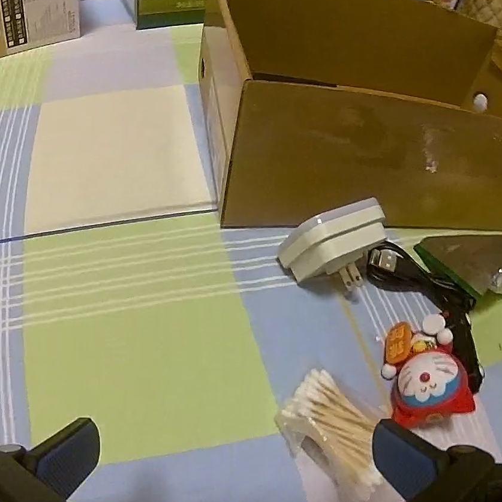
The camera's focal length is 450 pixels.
[request] The white charger block near [330, 241], length end to end? Round it.
[reply] About 0.07m
[request] Which has more distance from the camera: the white charger block near [330, 241] or the cardboard box near [340, 100]?
[reply] The white charger block
